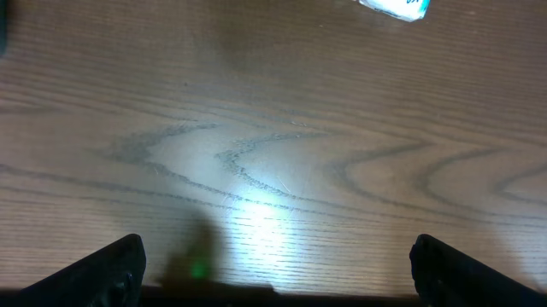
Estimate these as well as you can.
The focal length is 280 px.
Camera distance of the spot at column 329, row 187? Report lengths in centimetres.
That's 29.1 centimetres.
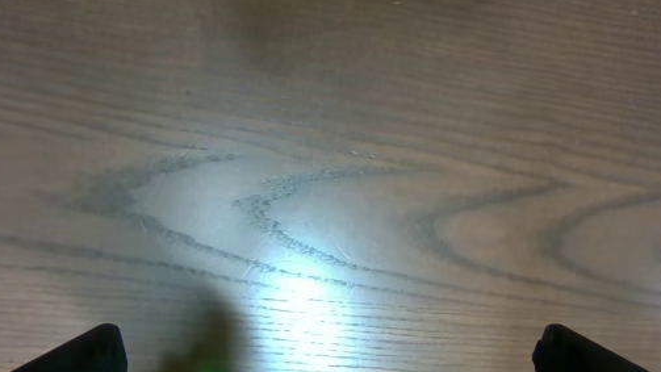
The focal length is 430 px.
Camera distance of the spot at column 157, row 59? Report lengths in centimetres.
That's 24.3 centimetres.
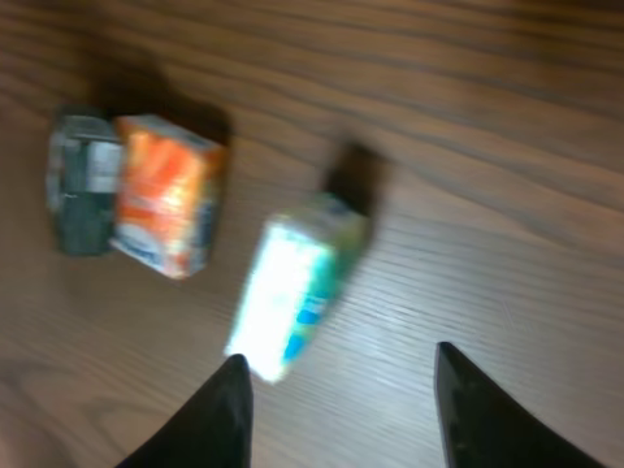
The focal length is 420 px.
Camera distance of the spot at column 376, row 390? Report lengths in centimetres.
That's 22.7 centimetres.
